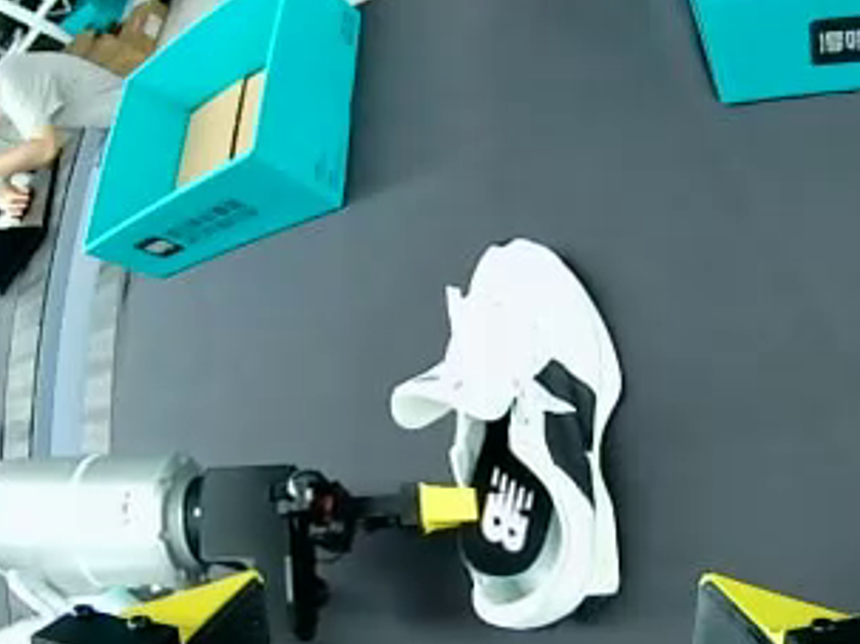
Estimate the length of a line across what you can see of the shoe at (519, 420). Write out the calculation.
Actual span ≈ 23.7 cm
Edge pixels: (465, 293), (594, 593)
Apparent span = √((594 - 465)² + (593 - 293)²) = 327 px
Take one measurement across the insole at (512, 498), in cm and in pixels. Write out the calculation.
Actual span ≈ 5.3 cm
Edge pixels: (478, 492), (553, 507)
Apparent span = √((553 - 478)² + (507 - 492)²) = 76 px
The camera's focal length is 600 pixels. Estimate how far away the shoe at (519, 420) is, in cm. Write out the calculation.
Distance from the camera = focal length · actual span / apparent span = 600 · 23.7 / 327 = 43.5 cm
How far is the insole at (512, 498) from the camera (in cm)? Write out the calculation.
Distance from the camera = focal length · actual span / apparent span = 600 · 5.3 / 76 = 41.8 cm
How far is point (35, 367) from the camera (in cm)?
103.2
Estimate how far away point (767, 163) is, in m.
0.420
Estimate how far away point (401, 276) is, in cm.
56.7
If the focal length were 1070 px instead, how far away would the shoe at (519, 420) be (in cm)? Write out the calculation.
Distance from the camera = focal length · actual span / apparent span = 1070 · 23.7 / 327 = 77.6 cm
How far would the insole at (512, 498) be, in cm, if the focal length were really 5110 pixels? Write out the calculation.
Distance from the camera = focal length · actual span / apparent span = 5110 · 5.3 / 76 = 356.4 cm
